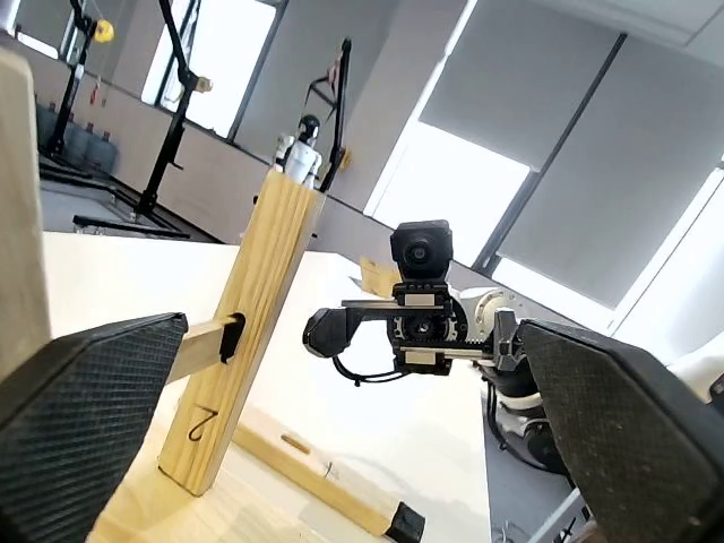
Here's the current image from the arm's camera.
**Question:** I want to know how far the point at (440, 352) is from the camera. A rough figure will do. Reply in plain English.
**Answer:** Approximately 23 centimetres.

**Question:** Compute the depth of the point at (141, 256) in camera coordinates. A rough figure will do. Reply in plain English.
**Answer:** Roughly 58 centimetres.

**Question:** Which is closer to where the photo was taken from, the point at (253, 439) or the point at (369, 458)? Reply in plain English.
**Answer:** The point at (253, 439), by the look of it.

**Question:** The point at (594, 454) and the point at (381, 458): which of them is farther from the lens? Reply in plain English.
**Answer:** the point at (381, 458)

**Question:** From the camera, how far is the point at (257, 293)? A rough figure will do. Reply in plain English.
**Answer:** Its depth is about 22 centimetres.

